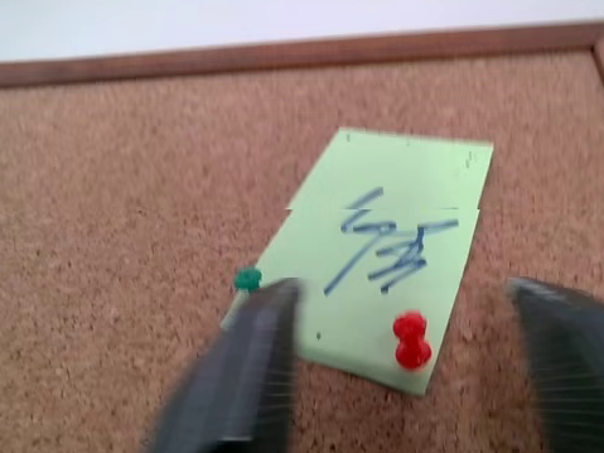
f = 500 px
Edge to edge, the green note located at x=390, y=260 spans 0.05 meters.
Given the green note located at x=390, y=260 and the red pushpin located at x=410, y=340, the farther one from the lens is the green note.
